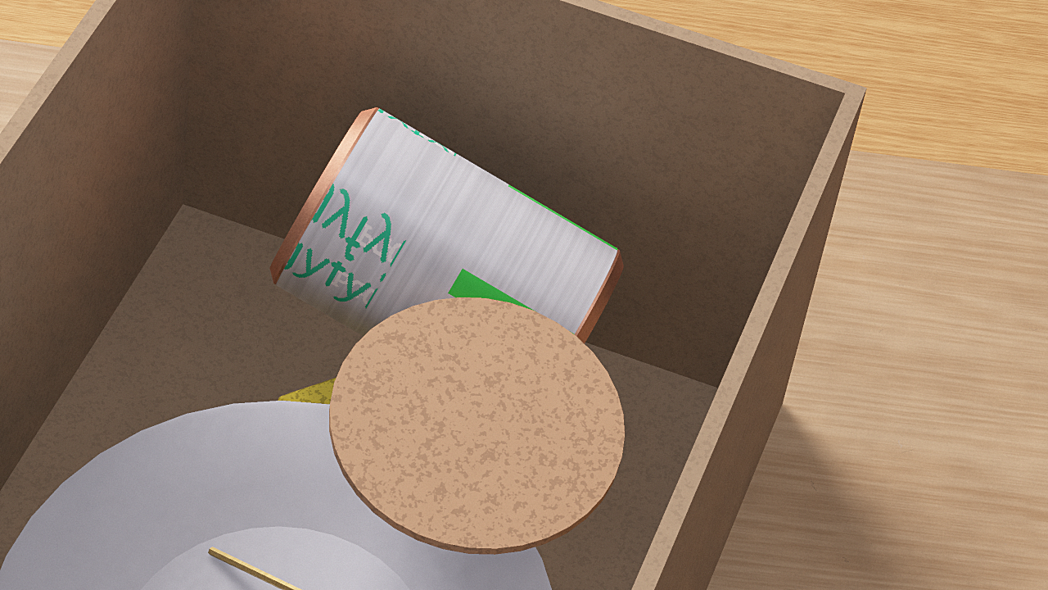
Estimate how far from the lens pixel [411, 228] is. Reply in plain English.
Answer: The photo places pixel [411, 228] at a depth of 109.6 cm.
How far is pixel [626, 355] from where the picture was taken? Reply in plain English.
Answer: The depth at pixel [626, 355] is 122.9 cm.
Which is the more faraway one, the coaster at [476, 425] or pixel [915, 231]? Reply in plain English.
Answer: Between pixel [915, 231] and the coaster at [476, 425], the one that lies farther from the camera is pixel [915, 231].
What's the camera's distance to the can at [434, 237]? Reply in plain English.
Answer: From the viewpoint of this photo, the can at [434, 237] is 109.7 cm away.
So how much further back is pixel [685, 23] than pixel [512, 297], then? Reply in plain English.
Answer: The front-to-back separation from pixel [512, 297] back to pixel [685, 23] is 132.2 cm.
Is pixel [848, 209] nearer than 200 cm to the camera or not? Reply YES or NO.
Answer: YES
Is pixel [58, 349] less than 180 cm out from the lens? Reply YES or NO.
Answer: YES
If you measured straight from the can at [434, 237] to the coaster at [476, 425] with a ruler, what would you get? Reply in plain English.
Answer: The distance of the can at [434, 237] from the coaster at [476, 425] is about 7.4 cm.
